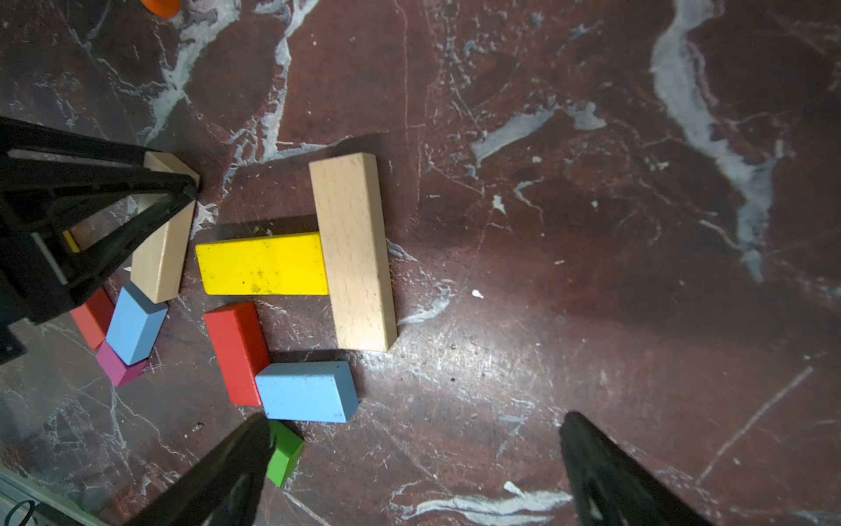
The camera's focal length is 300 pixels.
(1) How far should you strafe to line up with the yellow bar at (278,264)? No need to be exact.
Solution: Left 7 cm
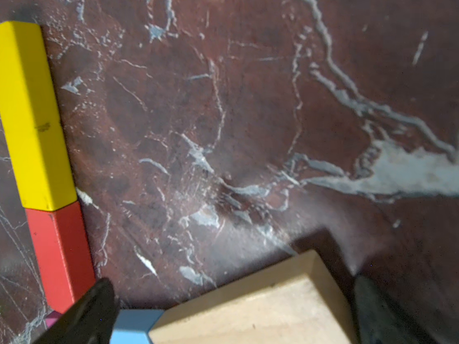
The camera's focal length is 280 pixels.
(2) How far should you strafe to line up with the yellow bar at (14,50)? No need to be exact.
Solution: Left 11 cm
